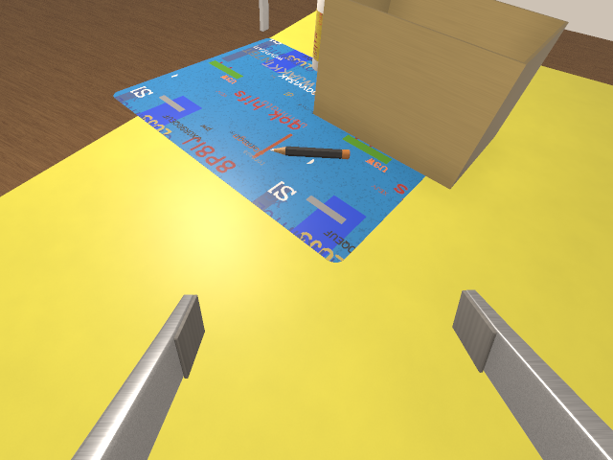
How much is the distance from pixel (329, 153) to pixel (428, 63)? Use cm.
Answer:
13 cm.
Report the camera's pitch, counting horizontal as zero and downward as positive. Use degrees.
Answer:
52 degrees.
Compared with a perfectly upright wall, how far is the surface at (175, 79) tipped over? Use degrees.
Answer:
90 degrees.
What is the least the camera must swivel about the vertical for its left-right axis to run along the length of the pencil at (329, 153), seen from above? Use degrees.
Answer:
0 degrees.
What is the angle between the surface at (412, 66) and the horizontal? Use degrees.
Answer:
90 degrees.
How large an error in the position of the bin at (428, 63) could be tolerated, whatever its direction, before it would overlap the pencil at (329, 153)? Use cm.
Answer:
4 cm.
